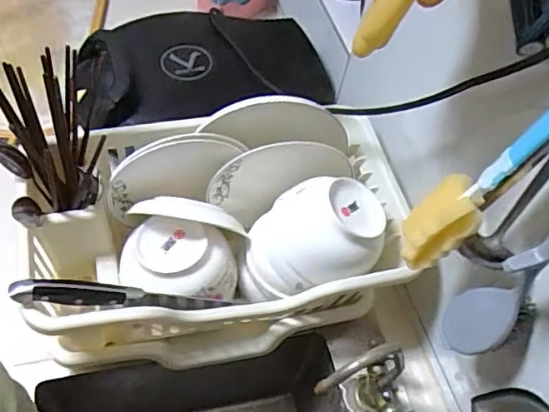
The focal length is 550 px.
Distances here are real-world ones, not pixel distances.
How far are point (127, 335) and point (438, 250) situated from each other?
37.0 centimetres

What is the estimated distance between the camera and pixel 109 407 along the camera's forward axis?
30.85 inches

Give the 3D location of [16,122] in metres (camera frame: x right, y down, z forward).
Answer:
(-0.290, -0.093, 0.597)

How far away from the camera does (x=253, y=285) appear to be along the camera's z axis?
0.64m

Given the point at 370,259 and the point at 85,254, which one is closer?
the point at 370,259

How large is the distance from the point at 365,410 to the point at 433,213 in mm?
286

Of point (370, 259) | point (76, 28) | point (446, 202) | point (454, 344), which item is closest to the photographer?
point (446, 202)

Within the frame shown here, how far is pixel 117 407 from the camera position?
2.576 ft

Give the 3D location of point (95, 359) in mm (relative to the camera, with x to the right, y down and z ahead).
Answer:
(-203, 174, 600)

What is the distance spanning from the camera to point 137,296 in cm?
54.9

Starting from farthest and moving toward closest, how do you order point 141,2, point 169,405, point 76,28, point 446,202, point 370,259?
point 141,2 > point 76,28 > point 169,405 > point 370,259 > point 446,202

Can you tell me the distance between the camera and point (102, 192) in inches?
24.65

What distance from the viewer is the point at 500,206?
0.47m

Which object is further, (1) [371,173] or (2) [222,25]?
(2) [222,25]

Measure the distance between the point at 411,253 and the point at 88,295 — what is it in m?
0.31

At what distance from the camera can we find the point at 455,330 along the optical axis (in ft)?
1.71

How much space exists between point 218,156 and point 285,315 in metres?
0.20

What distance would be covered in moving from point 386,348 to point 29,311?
1.070 feet

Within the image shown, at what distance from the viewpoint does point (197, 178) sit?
0.64 meters

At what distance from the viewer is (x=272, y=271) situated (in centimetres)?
62.0

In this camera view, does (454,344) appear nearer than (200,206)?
Yes

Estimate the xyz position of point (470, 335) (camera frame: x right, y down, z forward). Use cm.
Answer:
(17.2, 11.6, 50.5)

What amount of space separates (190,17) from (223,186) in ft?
1.29
